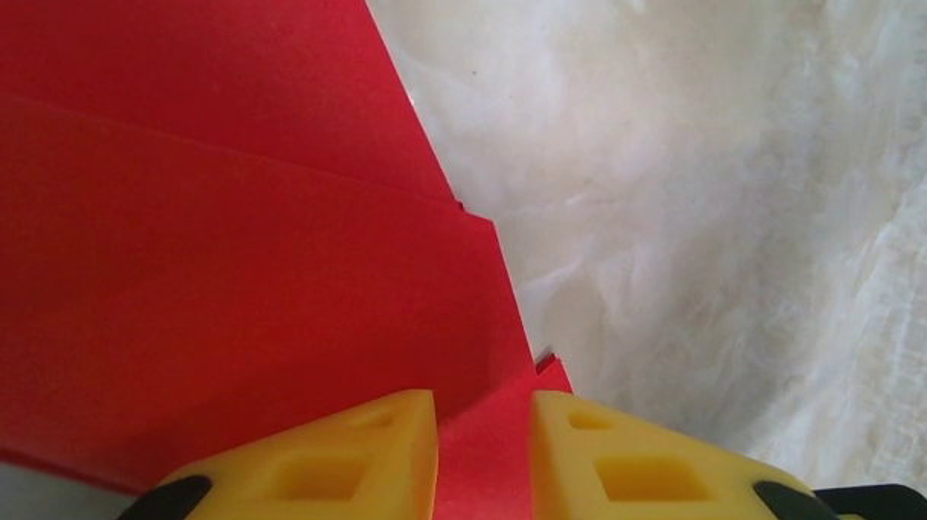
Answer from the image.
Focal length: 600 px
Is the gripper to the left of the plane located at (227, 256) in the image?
no
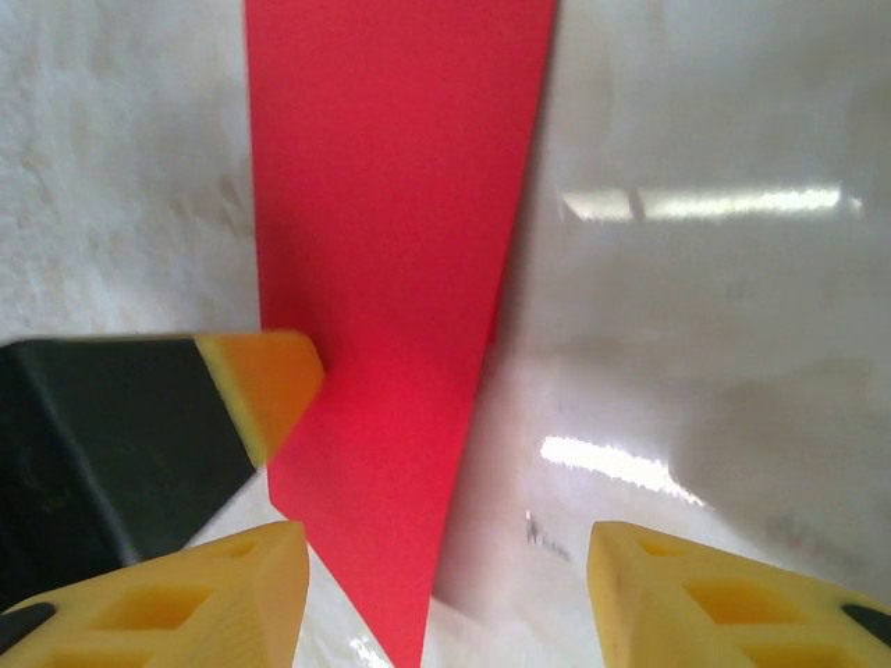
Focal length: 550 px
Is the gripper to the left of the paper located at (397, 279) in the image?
no
